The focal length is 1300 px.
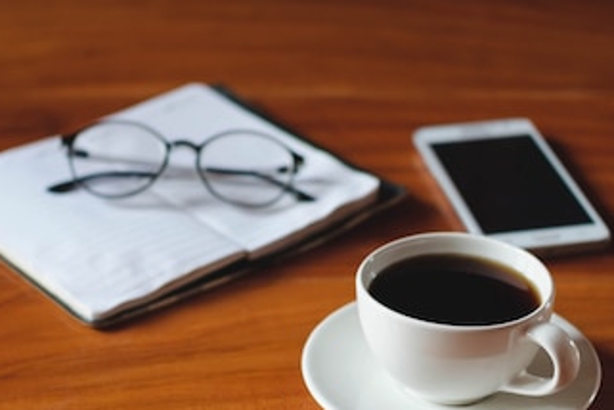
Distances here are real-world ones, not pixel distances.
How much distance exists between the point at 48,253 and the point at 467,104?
1.24 ft

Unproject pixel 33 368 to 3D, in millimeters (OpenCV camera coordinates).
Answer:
(-154, 92, 735)

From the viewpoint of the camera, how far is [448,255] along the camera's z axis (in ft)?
2.40

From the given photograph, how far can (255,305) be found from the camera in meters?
0.80

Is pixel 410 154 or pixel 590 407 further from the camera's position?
pixel 410 154

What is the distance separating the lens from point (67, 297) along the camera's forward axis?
788mm

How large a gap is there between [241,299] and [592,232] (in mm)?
234

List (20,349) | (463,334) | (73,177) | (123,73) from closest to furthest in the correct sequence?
(463,334), (20,349), (73,177), (123,73)

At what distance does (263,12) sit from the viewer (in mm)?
1211

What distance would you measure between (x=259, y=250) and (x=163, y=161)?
0.15m

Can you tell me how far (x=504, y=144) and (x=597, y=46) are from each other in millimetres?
227

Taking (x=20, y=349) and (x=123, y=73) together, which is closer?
(x=20, y=349)

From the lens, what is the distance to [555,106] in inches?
41.2

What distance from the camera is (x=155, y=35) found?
3.81 ft

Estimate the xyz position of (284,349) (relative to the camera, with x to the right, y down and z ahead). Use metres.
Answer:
(-0.01, 0.08, 0.75)

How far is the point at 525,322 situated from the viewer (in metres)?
0.65

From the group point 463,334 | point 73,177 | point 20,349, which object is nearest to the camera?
point 463,334

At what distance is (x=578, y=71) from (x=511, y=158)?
0.19 metres

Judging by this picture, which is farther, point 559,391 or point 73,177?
point 73,177

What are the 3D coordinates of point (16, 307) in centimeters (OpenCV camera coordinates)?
(-18, 6, 79)

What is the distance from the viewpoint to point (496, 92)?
106cm

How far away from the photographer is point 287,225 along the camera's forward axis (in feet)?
2.83

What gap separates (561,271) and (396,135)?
0.22m
